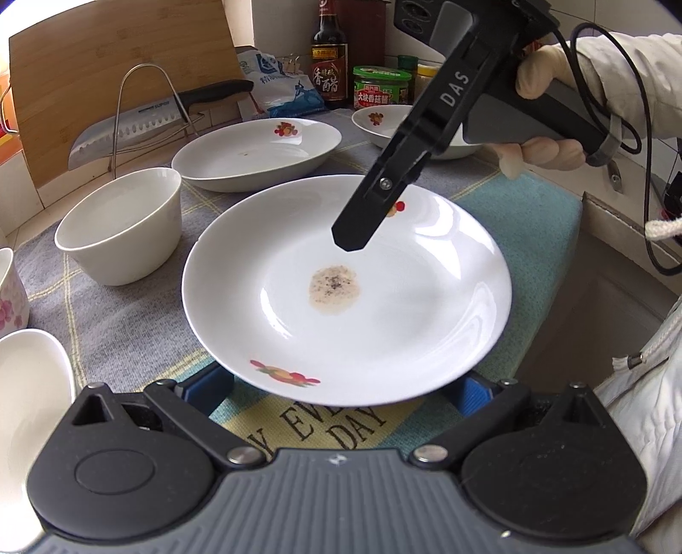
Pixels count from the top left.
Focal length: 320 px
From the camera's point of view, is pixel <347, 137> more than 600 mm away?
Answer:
no
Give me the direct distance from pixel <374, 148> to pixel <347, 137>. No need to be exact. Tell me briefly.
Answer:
The actual distance between pixel <374, 148> and pixel <347, 137> is close to 5 cm.
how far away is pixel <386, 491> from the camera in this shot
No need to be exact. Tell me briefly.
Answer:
Measured from the camera, pixel <386, 491> is 5 cm away.
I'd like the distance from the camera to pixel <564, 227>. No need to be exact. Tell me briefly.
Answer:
Seen from the camera, pixel <564, 227> lies at a depth of 26 cm.
